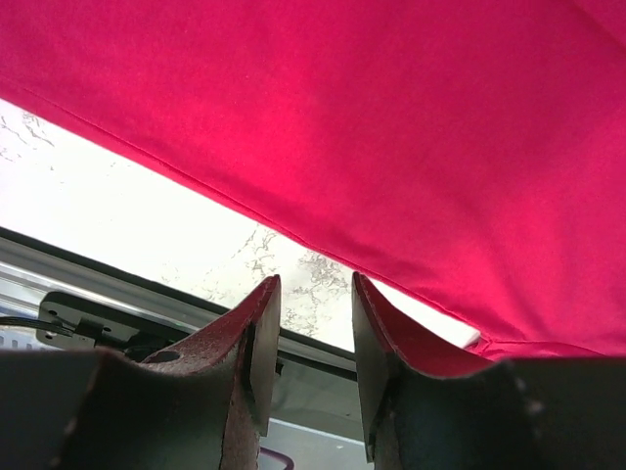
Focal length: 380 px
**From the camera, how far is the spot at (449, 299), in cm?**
I'd say 27.2 cm.

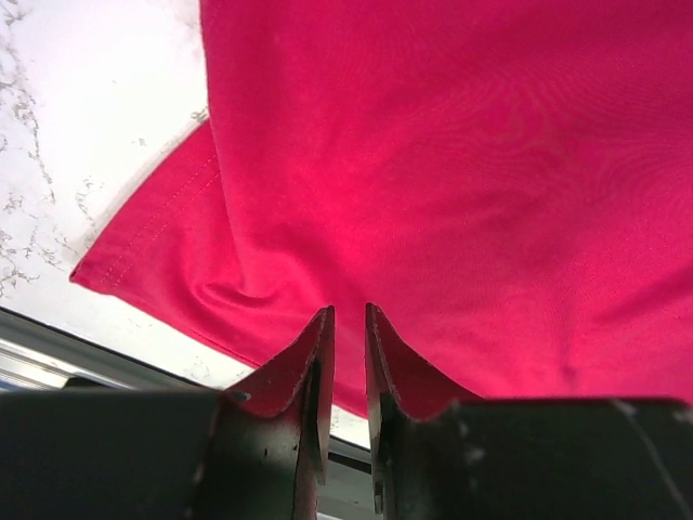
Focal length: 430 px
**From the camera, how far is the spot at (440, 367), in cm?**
I'd say 28.0 cm.

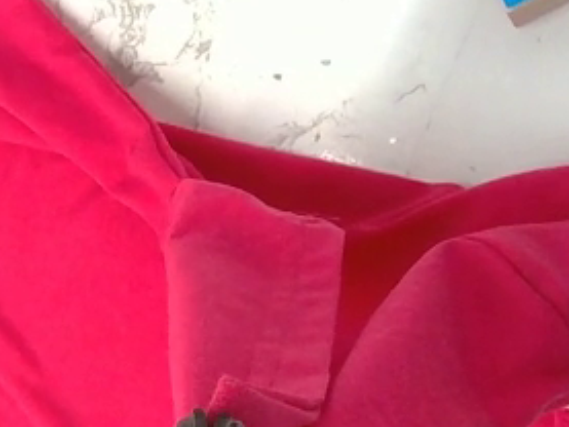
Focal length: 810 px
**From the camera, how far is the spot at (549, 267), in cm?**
I'd say 27.6 cm.

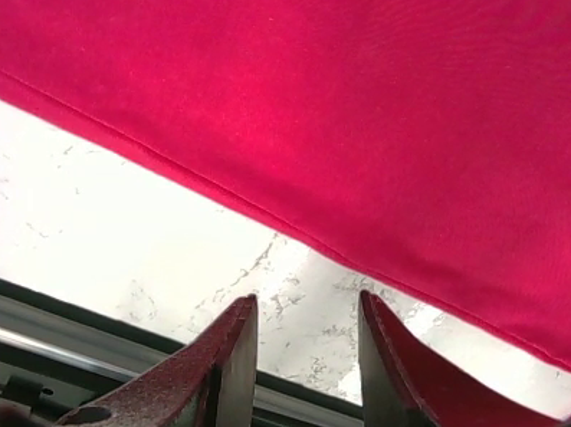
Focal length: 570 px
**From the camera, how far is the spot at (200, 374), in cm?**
I'd say 9.1 cm.

